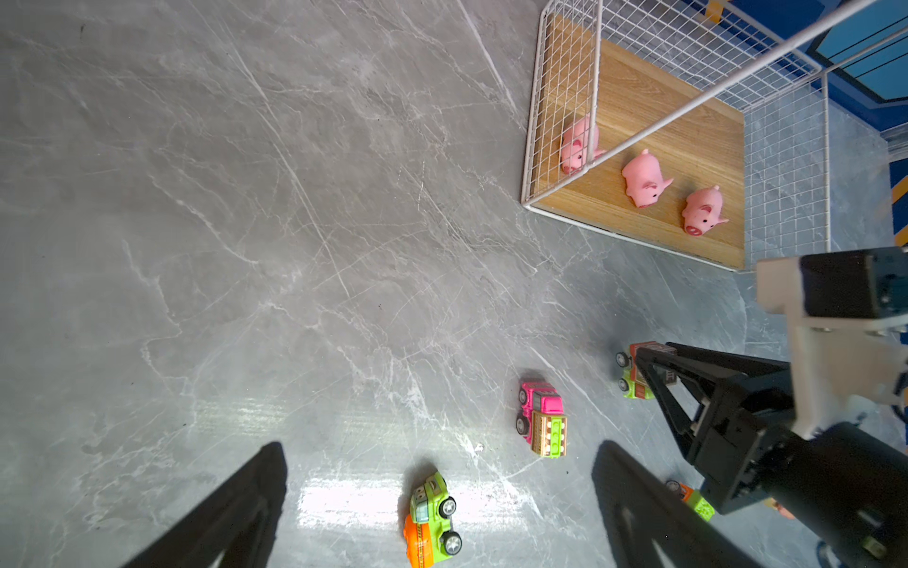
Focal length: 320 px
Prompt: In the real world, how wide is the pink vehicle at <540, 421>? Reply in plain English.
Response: 40mm or so.

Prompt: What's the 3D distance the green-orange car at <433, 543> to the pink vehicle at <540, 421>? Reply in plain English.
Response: Around 111mm.

